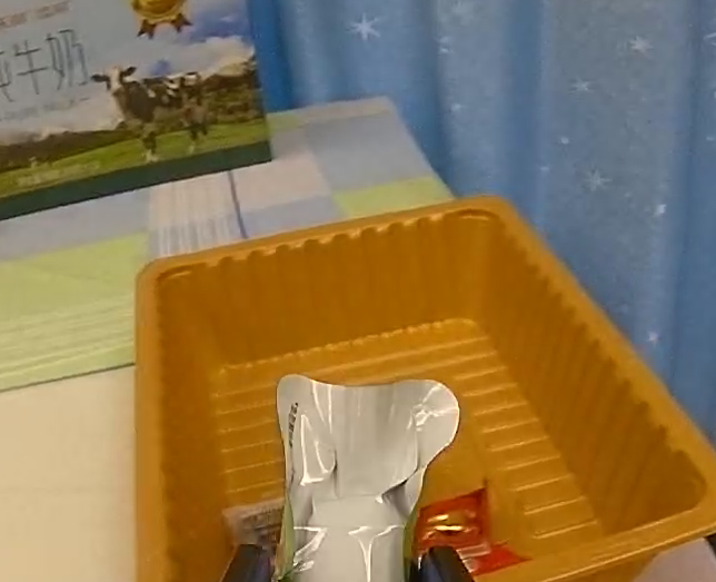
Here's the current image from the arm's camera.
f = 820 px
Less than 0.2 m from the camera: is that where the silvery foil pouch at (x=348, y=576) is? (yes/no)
yes
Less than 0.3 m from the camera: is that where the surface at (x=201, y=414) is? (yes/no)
no
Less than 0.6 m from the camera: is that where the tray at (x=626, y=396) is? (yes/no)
yes
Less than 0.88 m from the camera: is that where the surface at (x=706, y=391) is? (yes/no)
no
